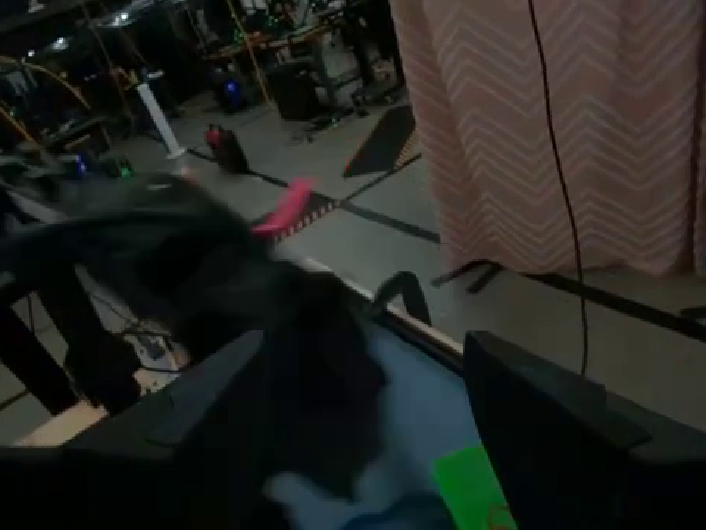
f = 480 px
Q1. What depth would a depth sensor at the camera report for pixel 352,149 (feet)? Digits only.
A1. 12.8

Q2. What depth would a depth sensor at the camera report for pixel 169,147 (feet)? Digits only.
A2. 16.8

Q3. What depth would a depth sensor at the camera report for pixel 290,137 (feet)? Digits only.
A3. 15.4

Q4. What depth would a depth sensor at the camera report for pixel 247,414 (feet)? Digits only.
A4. 0.3

